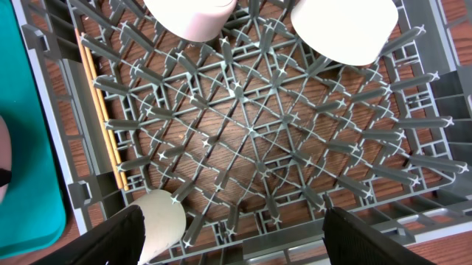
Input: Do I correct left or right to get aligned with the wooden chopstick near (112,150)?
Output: Left.
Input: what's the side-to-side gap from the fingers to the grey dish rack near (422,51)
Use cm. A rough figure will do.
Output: Right: 25 cm.
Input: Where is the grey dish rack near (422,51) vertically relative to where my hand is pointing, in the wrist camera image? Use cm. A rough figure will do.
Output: Up: 4 cm.
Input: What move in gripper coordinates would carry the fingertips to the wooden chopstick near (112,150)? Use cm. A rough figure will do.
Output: Left: 18 cm, down: 10 cm, forward: 23 cm.
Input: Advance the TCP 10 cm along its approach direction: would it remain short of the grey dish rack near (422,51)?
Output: Yep.
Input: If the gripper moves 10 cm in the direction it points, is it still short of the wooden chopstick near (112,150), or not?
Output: Yep.
